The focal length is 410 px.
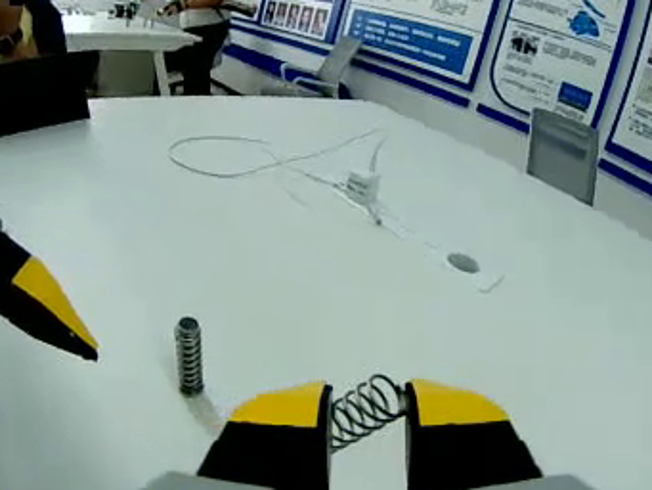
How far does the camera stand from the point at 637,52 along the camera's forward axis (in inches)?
53.09

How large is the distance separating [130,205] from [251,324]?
20.8 cm

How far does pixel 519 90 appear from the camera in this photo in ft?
6.26

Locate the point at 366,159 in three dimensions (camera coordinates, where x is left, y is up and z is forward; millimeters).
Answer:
(-71, 152, 708)

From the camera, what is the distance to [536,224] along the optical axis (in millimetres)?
627

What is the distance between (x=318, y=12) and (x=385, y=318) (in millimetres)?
3193

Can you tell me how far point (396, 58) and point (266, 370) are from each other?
2618mm

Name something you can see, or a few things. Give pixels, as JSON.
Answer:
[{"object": "spring", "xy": [368, 406]}]

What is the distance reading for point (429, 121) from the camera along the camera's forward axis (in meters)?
2.42

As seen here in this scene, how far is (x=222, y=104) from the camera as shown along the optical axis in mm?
825

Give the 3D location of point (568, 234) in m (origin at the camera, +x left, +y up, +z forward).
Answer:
(-0.429, 0.008, 0.623)

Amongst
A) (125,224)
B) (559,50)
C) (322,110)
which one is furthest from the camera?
(559,50)

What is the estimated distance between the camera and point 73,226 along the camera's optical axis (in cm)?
34.2

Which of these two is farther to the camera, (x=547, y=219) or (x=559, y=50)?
(x=559, y=50)

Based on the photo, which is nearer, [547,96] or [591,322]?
[591,322]

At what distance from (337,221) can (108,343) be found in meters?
0.30

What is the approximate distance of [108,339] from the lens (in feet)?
0.82

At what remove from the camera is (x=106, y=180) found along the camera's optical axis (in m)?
0.43
